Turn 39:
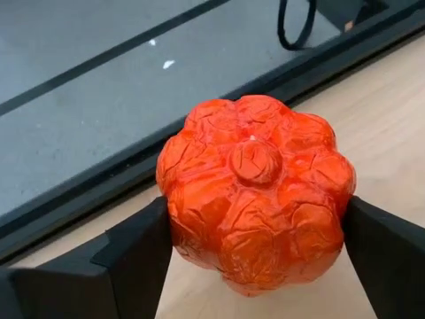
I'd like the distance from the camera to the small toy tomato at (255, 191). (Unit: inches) The range from the camera to the small toy tomato at (255, 191) is 3.4 in.
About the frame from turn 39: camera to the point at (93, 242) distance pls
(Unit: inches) Along the camera's viewing axis, the point at (93, 242) is 2.8 in out.
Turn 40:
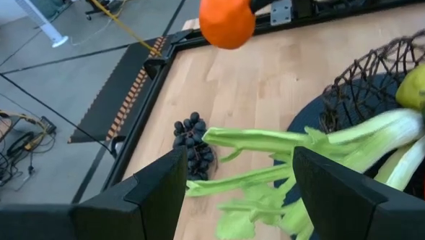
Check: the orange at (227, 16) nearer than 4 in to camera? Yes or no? No
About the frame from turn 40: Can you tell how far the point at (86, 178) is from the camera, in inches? The distance from the camera to the point at (86, 178) is 68.7 in.
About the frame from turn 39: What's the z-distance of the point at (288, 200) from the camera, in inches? From where the picture was taken, the point at (288, 200) is about 3.3 in away.
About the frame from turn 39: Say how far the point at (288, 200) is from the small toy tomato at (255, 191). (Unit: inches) In the real scene, the point at (288, 200) and the small toy tomato at (255, 191) are separated by 0.4 in, point to point.
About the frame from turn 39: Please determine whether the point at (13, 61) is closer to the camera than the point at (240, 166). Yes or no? No
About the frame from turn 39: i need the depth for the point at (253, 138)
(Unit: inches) The z-distance from the camera to the point at (253, 138) is 3.8 in.
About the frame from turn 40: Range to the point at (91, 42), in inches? From the lens, the point at (91, 42) is about 137.6 in away.
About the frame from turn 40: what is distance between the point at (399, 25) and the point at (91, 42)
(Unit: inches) Going straight from the point at (399, 25) to the point at (91, 42) covers 152.1 in.
